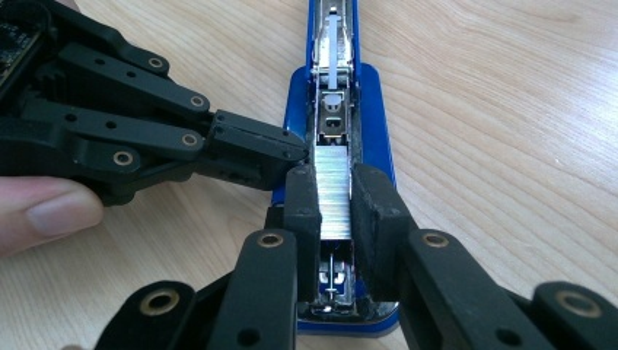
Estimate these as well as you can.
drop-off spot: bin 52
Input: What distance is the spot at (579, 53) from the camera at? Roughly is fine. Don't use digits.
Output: one hundred seventy-six millimetres
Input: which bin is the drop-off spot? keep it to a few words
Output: bin 52
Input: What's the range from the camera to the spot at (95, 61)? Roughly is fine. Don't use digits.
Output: one hundred eight millimetres
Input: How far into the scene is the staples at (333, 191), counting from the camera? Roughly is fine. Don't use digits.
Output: ninety-six millimetres
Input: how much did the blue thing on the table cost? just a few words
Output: can't tell from the photo
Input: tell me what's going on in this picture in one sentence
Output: an open blue stapler with a strip of staples in it sits on a light wood-grain surface, with black gripper fingers around it and part of a person's hand at the left.
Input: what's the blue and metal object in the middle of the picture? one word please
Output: stapler
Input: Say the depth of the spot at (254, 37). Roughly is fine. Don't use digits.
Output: two hundred seven millimetres
